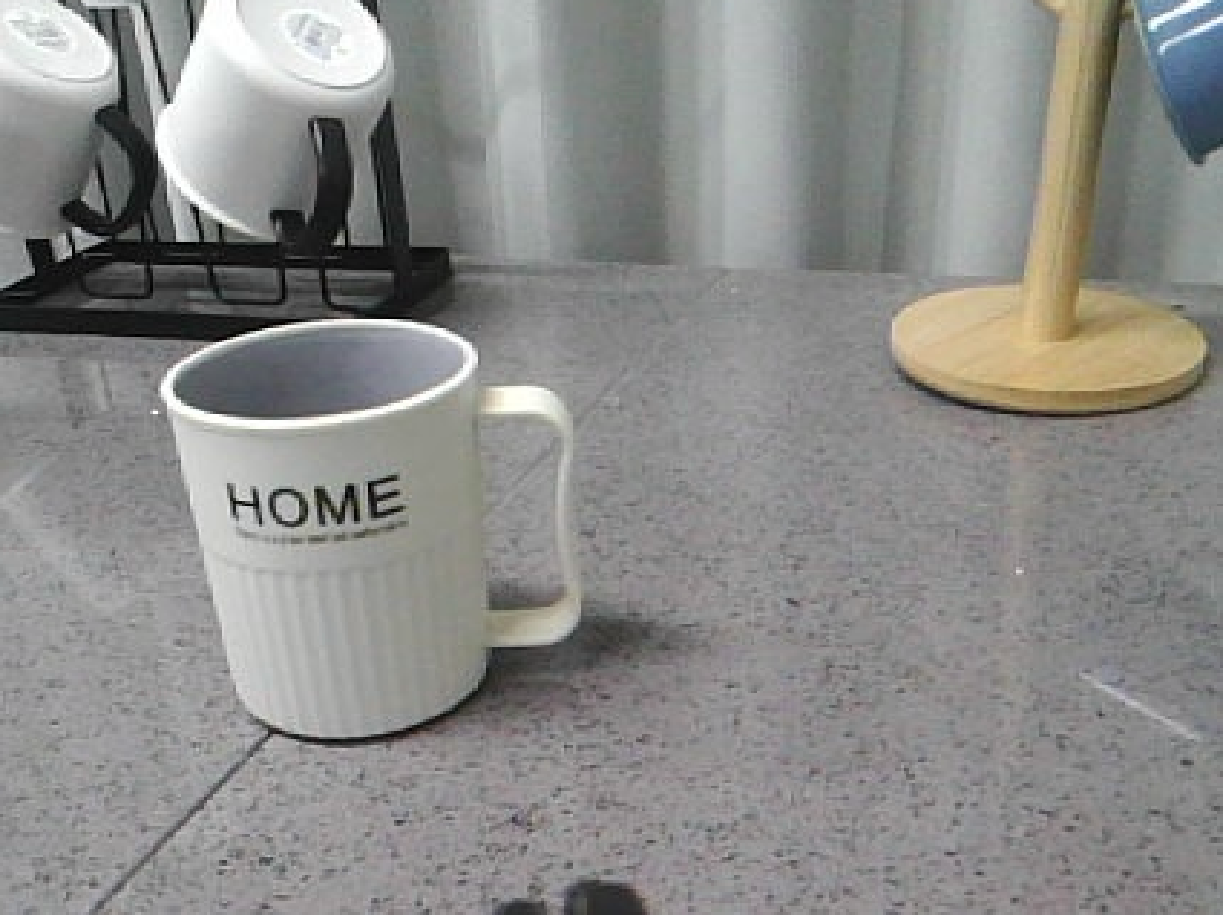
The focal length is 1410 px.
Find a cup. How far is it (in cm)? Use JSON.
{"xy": [329, 435], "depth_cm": 34.4}
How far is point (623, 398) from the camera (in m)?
0.612
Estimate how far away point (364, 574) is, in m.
0.366
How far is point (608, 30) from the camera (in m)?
0.772
